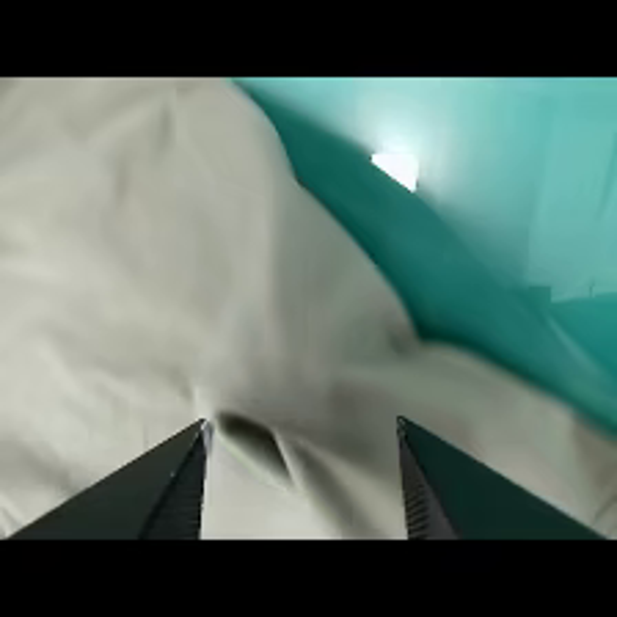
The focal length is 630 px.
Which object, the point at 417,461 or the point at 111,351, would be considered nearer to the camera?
the point at 417,461

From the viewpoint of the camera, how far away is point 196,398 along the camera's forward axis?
34.5 centimetres

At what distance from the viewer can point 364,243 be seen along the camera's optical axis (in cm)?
28.6

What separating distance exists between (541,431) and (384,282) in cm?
9.1

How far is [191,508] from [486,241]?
17.6 cm

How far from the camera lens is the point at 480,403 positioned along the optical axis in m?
0.272

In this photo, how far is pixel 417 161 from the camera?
268 mm

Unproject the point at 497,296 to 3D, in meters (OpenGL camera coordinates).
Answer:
(0.096, 0.019, -0.264)

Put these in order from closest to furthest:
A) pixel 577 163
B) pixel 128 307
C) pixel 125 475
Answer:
pixel 125 475 < pixel 577 163 < pixel 128 307

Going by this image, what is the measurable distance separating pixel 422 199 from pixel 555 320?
7.4cm

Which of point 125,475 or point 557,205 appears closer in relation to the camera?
point 125,475

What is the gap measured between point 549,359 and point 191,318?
175 mm

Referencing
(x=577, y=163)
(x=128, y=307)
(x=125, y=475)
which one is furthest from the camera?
(x=128, y=307)

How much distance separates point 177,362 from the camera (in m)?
0.346

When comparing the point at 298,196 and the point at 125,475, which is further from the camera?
the point at 298,196

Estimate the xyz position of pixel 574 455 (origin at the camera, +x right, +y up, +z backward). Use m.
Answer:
(0.124, -0.046, -0.257)

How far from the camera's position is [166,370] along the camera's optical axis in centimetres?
35.1

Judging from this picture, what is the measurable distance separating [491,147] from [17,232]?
0.892ft

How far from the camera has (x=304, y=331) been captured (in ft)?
0.995

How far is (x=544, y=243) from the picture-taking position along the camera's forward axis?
9.88 inches

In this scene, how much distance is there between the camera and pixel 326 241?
290 mm

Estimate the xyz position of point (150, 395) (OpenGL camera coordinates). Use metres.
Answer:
(-0.067, -0.030, -0.359)

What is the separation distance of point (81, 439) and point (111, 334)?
0.076 meters
